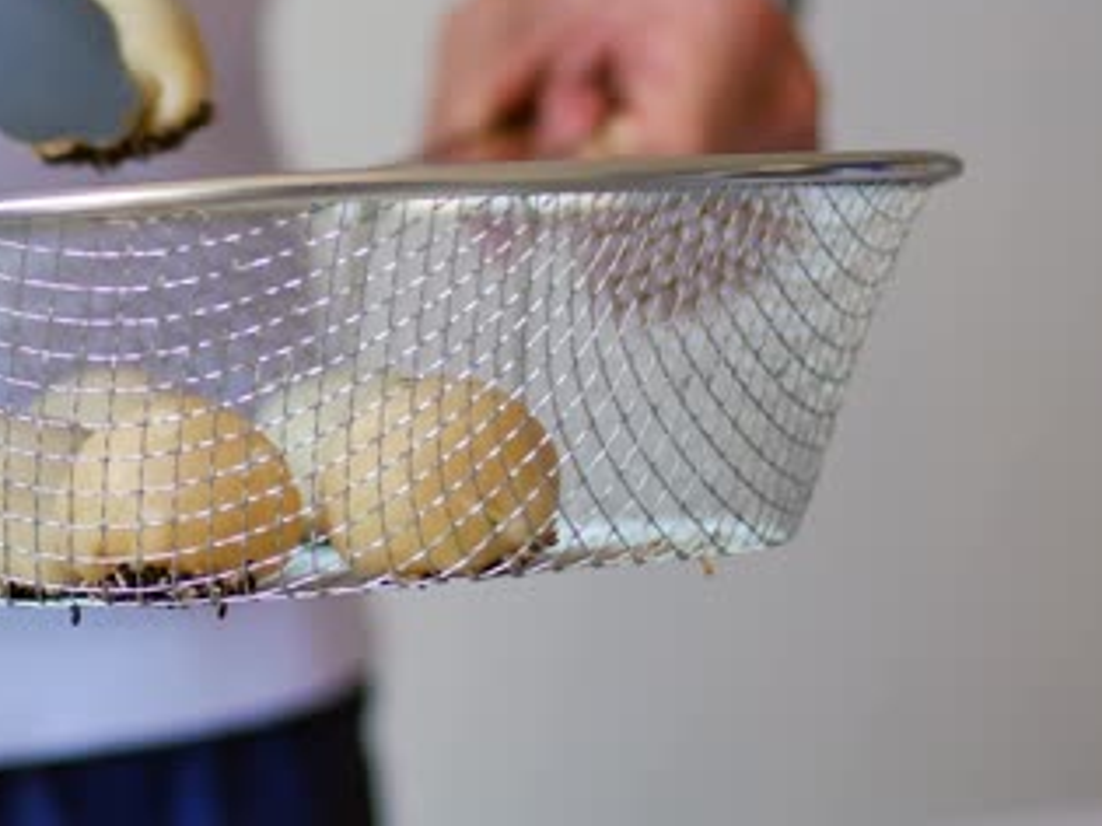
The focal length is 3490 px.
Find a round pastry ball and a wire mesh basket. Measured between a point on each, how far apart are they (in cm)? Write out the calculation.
Round pastry ball: at (439, 481), depth ≈ 57.4 cm
Wire mesh basket: at (299, 376), depth ≈ 58.3 cm
Difference across the image ≈ 2.9 cm
Depth difference = 58.3 - 57.4 = 0.9 cm
Distance = √(difference across the image² + depth difference²) = √(2.9² + 0.9²) = 3.0 cm
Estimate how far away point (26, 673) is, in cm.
67.2
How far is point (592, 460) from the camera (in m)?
0.605
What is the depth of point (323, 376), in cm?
57.9
